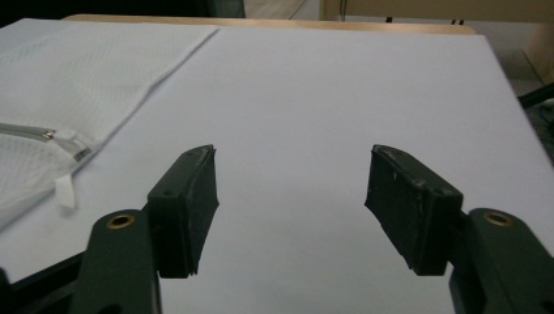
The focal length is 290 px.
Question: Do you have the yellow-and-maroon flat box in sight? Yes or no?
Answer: No.

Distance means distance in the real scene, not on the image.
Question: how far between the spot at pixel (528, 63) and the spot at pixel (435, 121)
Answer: ~156.9 centimeters

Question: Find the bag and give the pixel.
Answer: (59, 92)

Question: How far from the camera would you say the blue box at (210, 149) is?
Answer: This image doesn't seem to have a blue box in it.

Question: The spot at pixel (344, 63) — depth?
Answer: That's 31.6 centimeters.

